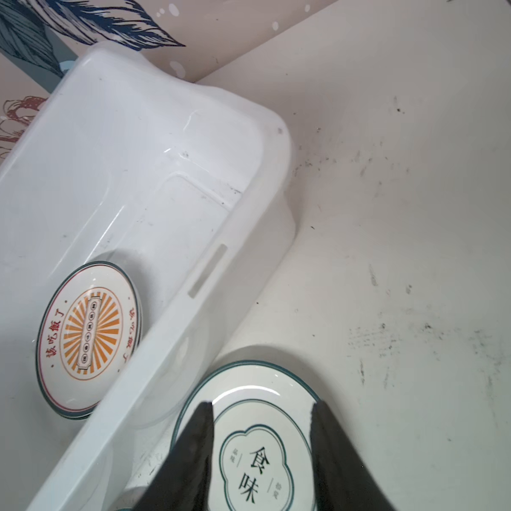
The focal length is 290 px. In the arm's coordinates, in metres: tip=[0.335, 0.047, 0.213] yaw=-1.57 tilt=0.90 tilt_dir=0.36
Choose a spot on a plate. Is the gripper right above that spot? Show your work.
Plate: pixel (92, 318)
Where the gripper would land: (345, 381)
Gap right in the image: about -0.322 m
Gap up in the image: about 0.070 m
Image right, in the arm's axes = (cos(yaw), sin(yaw)) = (cos(-1.57), sin(-1.57)) = (0.001, -1.000)
Image up, in the arm's axes = (-sin(yaw), cos(yaw)) = (1.000, 0.001)
Move = gap right * image right + gap up * image up = -0.322 * (0.001, -1.000) + 0.070 * (1.000, 0.001) = (0.070, 0.322) m
Target = tip + move = (0.335, 0.047) + (0.070, 0.322) = (0.405, 0.369) m
Length of the move = sqrt(0.070^2 + 0.322^2) = 0.330 m
Lined up (within 0.02 m)? 0.330 >= 0.02, so no
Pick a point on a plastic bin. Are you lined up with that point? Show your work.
Plastic bin: pixel (143, 174)
Where the gripper would land: (345, 381)
Gap right in the image: about -0.268 m
Gap up in the image: about 0.268 m
Image right, in the arm's axes = (cos(yaw), sin(yaw)) = (cos(-1.57), sin(-1.57)) = (0.001, -1.000)
Image up, in the arm's axes = (-sin(yaw), cos(yaw)) = (1.000, 0.001)
Move = gap right * image right + gap up * image up = -0.268 * (0.001, -1.000) + 0.268 * (1.000, 0.001) = (0.268, 0.268) m
Target = tip + move = (0.335, 0.047) + (0.268, 0.268) = (0.603, 0.315) m
Length of the move = sqrt(0.268^2 + 0.268^2) = 0.379 m
Lined up (within 0.02 m)? 0.379 >= 0.02, so no
